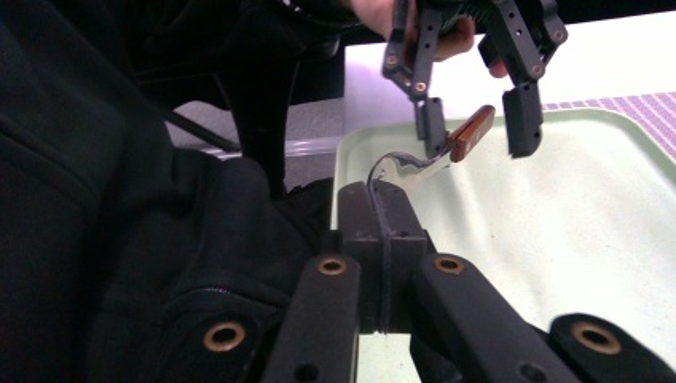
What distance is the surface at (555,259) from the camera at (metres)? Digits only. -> 0.235
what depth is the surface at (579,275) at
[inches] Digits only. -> 8.9
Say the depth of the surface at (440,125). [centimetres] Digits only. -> 19.5
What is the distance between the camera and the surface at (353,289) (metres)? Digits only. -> 0.065
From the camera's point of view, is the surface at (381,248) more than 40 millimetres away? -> Yes.
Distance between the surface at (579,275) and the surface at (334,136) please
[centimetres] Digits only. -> 143.6
